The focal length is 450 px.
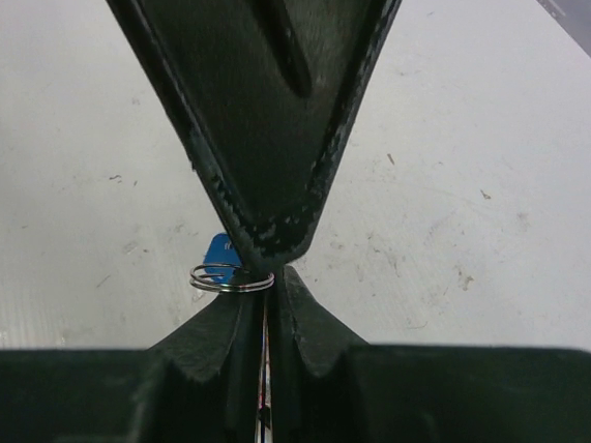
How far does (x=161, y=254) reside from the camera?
1.034ft

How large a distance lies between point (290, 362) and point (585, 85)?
2.010ft

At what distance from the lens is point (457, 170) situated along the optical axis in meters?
0.425

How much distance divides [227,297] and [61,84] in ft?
1.155

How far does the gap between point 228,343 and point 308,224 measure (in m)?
0.028

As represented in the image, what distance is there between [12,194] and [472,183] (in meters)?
0.382

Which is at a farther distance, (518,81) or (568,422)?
(518,81)

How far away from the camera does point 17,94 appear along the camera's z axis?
359mm

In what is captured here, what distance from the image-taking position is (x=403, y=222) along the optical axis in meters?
0.379

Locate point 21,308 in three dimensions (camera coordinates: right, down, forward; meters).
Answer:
(-0.173, 0.055, 0.274)

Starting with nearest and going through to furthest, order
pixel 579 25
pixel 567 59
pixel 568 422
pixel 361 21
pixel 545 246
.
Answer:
pixel 568 422 → pixel 361 21 → pixel 545 246 → pixel 567 59 → pixel 579 25

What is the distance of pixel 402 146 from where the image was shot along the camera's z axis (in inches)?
16.74

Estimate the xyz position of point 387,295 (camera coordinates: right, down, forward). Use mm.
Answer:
(68, 55, 339)

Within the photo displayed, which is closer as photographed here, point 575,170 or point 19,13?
point 19,13

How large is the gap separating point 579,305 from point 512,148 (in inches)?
6.52

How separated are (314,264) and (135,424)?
30.6 cm

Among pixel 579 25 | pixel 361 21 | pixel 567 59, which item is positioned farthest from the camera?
pixel 579 25

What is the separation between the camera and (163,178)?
34.8cm

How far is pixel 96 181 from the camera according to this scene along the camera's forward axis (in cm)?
33.3

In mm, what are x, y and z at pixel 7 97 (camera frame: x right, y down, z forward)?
(-237, -102, 355)

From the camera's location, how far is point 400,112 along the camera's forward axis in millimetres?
450

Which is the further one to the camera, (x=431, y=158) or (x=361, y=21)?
(x=431, y=158)

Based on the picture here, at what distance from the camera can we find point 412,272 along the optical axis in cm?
35.4
